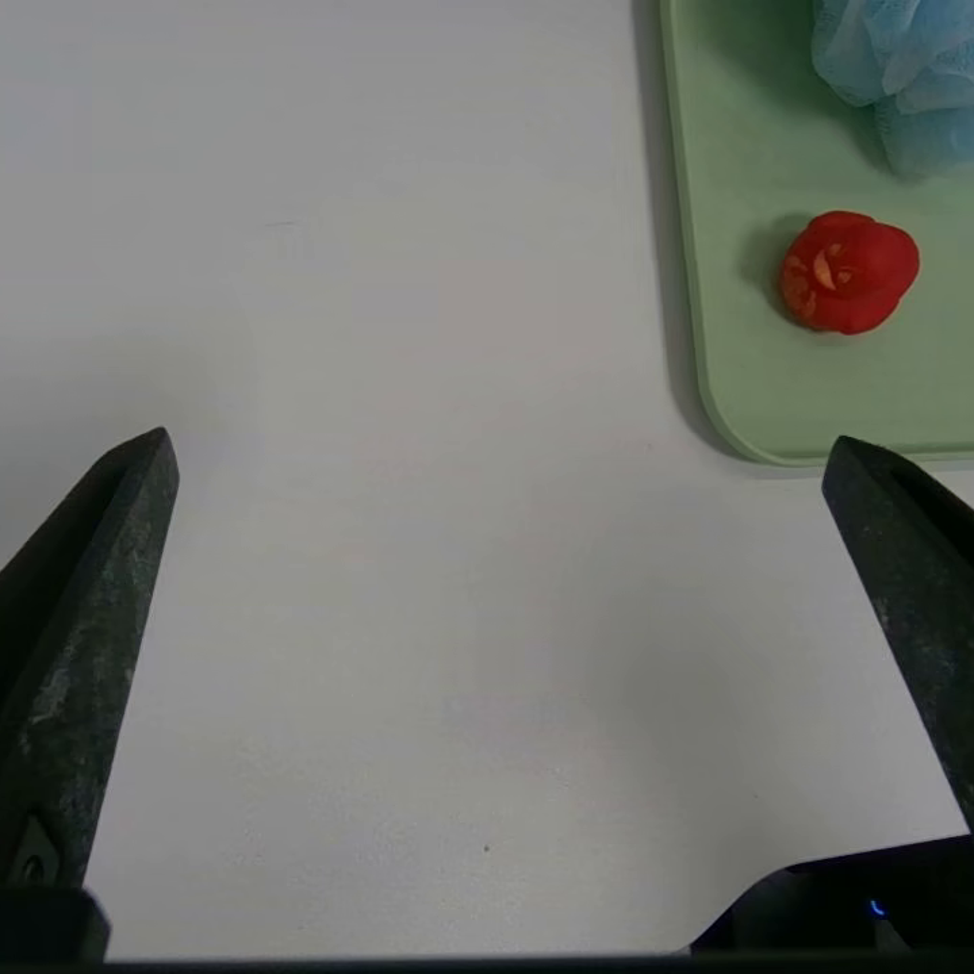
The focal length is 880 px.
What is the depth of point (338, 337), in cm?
29.7
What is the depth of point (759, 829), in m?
0.309
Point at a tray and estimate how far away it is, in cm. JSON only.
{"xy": [736, 379], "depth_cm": 32.6}
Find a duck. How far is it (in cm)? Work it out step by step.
Location: (847, 271)
Edges: (789, 246), (899, 301)
Apparent span = sqrt((899 - 789)^2 + (301 - 246)^2) = 123 px
True span: about 4.5 cm
Depth = focal length * true span / apparent span = 880 * 4.5 / 123 = 32.2 cm
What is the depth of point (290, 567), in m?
0.285
